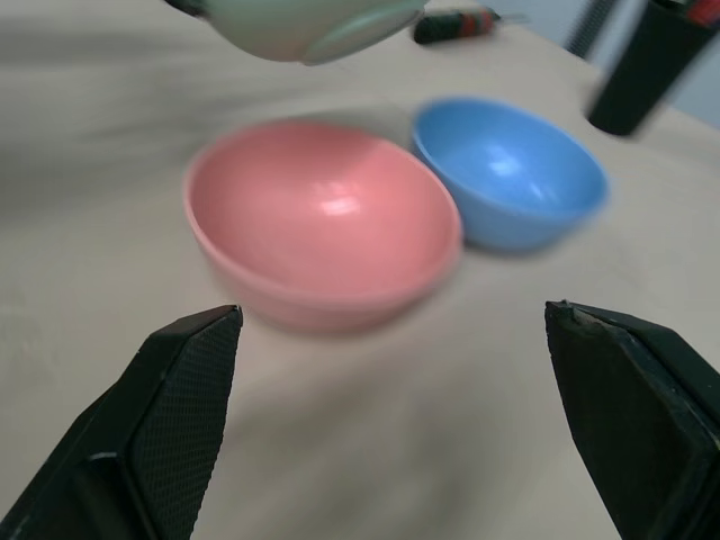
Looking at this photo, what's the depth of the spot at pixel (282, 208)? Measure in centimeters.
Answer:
The spot at pixel (282, 208) sits about 27.4cm away.
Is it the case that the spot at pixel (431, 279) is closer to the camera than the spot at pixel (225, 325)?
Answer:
No.
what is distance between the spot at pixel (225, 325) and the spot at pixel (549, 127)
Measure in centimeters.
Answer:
Around 32.1cm, point to point.
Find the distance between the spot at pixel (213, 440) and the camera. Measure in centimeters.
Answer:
Its depth is about 8.2cm.
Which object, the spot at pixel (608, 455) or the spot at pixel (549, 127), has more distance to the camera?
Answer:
The spot at pixel (549, 127), it's more distant.
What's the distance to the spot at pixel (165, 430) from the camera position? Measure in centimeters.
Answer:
6.4cm or so.
